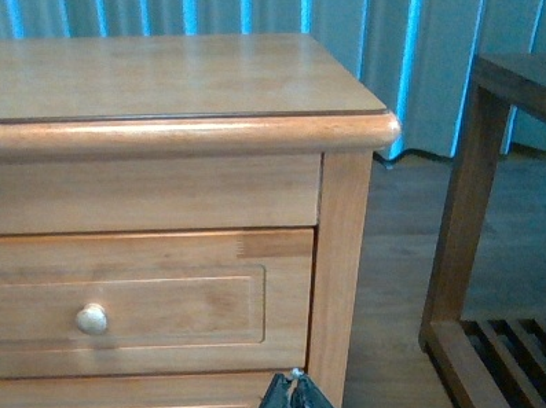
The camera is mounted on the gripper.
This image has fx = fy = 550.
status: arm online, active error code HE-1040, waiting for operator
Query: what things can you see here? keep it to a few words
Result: wooden dresser, dark slatted wooden stand, curtain, floor
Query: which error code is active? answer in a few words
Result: HE-1040
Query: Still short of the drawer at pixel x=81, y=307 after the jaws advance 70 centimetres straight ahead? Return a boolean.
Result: false
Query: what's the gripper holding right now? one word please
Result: nothing
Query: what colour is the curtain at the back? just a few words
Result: blue, with brighter blue streaks
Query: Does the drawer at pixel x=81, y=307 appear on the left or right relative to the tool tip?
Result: left
